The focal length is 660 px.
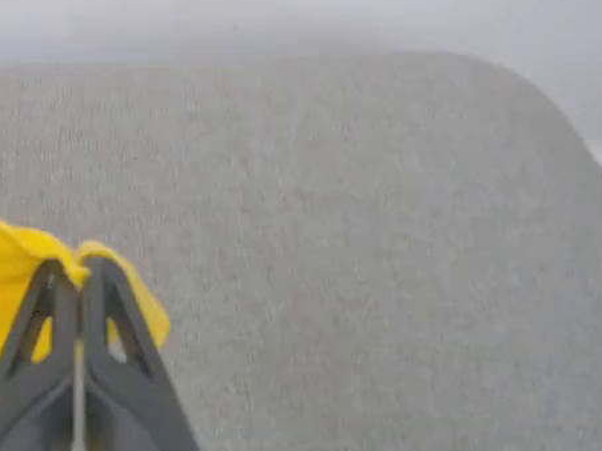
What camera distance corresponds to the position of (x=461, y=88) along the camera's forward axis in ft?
1.557

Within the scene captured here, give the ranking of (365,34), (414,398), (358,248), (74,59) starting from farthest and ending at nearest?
1. (365,34)
2. (74,59)
3. (358,248)
4. (414,398)

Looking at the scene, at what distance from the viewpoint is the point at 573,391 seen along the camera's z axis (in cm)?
35.7

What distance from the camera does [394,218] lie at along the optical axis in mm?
385

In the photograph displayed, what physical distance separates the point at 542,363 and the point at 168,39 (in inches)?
14.34

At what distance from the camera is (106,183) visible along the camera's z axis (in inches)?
13.42

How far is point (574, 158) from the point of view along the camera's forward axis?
464mm

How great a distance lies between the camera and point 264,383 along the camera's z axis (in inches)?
12.13

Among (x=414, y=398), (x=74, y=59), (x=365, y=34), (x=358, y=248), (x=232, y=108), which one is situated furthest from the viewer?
(x=365, y=34)

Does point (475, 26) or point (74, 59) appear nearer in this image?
point (74, 59)

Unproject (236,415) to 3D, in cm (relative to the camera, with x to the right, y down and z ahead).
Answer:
(-2.8, 8.3, 29.5)

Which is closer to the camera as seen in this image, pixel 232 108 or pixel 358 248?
pixel 358 248

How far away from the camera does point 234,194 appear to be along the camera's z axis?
0.361 m

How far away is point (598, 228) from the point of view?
1.398 ft

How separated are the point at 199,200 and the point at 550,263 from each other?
0.604 ft

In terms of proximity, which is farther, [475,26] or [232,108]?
[475,26]

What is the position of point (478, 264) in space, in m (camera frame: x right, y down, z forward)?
(0.086, 0.020, 0.383)

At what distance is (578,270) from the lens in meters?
0.402

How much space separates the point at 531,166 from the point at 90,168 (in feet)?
0.855

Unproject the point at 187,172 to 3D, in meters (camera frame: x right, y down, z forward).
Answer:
(-0.060, -0.028, 0.361)

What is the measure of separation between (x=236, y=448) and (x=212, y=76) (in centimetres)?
22.8

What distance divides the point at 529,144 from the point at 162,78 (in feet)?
0.739

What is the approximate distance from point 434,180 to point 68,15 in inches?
11.88
